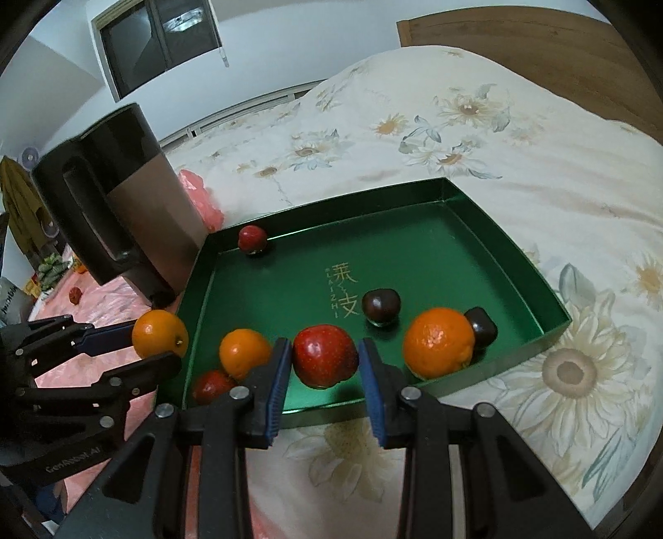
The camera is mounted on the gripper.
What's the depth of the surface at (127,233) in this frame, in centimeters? 20.9 cm
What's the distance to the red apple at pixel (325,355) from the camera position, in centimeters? 11.2 cm
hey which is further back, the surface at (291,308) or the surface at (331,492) the surface at (291,308)
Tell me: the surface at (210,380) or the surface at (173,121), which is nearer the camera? the surface at (210,380)
